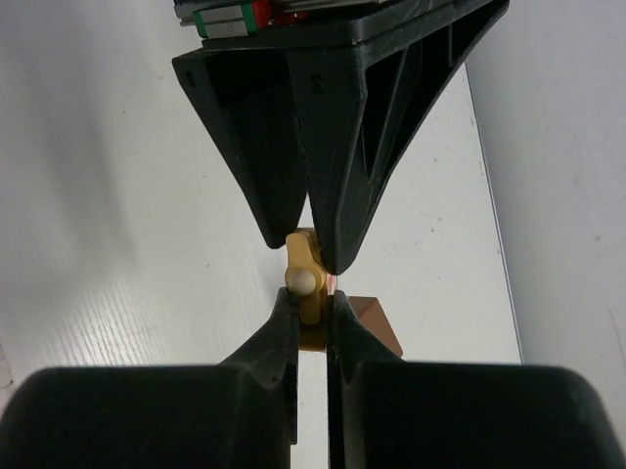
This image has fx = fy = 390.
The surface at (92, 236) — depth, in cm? 26.8 cm.
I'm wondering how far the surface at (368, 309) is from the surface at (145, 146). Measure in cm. 21.6 cm.
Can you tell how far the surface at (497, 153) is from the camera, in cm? 69.0 cm.
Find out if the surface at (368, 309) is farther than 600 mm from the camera No.
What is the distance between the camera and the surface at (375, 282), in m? 0.461 m.
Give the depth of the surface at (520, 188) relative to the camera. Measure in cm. 67.5 cm.
